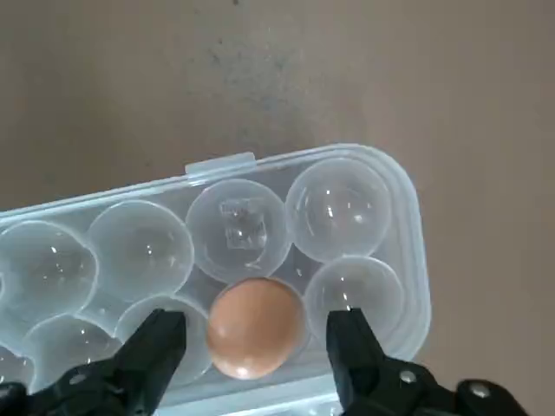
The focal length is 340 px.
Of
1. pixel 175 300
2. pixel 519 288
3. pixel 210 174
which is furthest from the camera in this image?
pixel 519 288

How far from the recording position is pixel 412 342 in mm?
158

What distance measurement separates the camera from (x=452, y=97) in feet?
0.584

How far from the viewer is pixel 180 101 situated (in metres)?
0.175

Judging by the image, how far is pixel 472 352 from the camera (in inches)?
7.85

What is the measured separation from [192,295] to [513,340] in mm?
189

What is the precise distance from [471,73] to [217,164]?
0.468 feet

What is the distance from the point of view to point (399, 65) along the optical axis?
175 mm

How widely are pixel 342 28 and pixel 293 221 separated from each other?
103mm

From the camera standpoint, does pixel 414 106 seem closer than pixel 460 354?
Yes

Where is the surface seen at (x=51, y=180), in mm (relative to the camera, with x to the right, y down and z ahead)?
(-123, -17, 179)

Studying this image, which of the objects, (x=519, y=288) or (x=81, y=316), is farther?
(x=519, y=288)

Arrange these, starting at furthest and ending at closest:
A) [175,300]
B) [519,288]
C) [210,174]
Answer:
1. [519,288]
2. [175,300]
3. [210,174]

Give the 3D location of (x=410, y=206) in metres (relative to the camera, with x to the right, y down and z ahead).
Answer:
(0.057, -0.002, 0.147)

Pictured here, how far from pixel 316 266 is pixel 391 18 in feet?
0.436

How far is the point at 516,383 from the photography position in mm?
203

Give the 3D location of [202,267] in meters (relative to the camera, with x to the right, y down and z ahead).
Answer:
(-0.038, 0.027, 0.164)

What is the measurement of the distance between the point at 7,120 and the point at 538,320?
0.317 m

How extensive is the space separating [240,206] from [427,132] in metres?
0.108

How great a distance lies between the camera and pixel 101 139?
0.177m

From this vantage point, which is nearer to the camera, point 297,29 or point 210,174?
point 210,174

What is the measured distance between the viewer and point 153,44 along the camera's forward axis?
6.71 inches

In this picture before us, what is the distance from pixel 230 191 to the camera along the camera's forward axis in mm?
156
